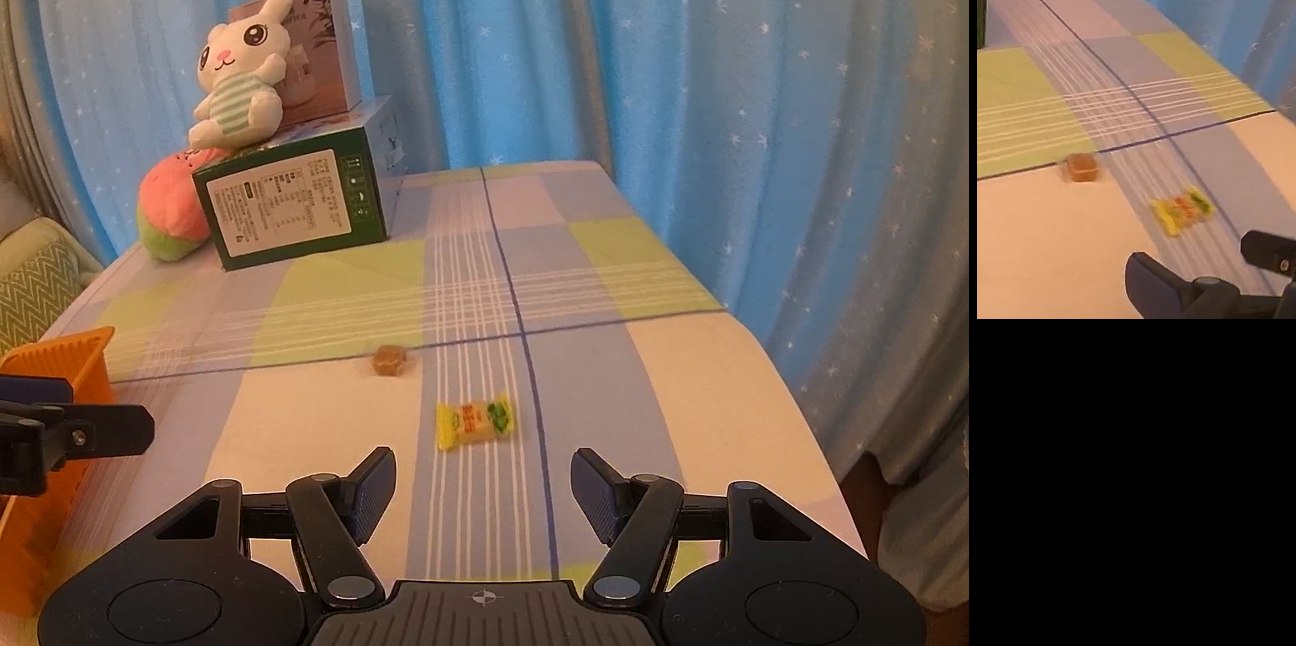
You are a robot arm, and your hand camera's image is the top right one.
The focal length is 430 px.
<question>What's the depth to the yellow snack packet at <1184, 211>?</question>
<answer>33.4 cm</answer>
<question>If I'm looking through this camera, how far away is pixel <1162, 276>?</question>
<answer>12.0 cm</answer>
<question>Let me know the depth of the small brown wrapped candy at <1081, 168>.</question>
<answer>33.7 cm</answer>
